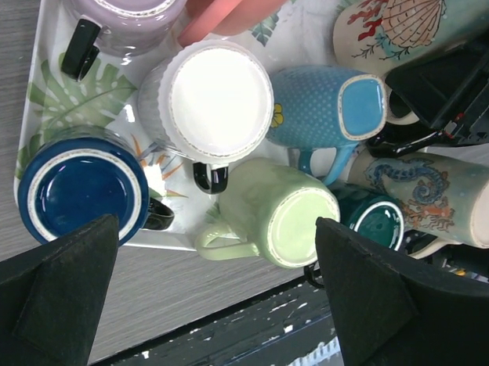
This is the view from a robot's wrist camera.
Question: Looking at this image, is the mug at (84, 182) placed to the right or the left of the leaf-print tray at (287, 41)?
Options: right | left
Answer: left

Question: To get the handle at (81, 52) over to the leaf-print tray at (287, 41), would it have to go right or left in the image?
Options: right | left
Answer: right

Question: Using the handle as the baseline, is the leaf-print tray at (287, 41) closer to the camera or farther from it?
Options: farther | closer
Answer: farther

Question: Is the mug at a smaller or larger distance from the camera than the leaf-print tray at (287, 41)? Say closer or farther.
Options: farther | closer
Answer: closer

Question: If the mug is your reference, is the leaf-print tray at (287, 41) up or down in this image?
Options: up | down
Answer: up

